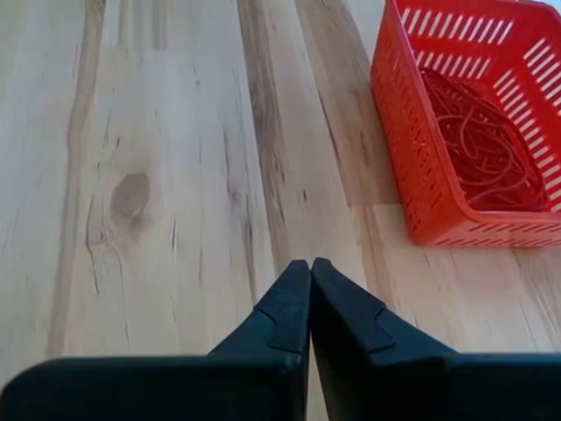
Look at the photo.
1. In terms of depth, which comes first from the camera: pixel (482, 326) or pixel (371, 163)?
pixel (482, 326)
2. need distance pixel (178, 321) to pixel (494, 328)
15.0 centimeters
3. Is it the case that pixel (178, 321) lies farther from the camera than pixel (243, 235)? Reply YES or NO.
NO
4. Guess how far pixel (83, 89) is from the lens.
21.0 centimeters
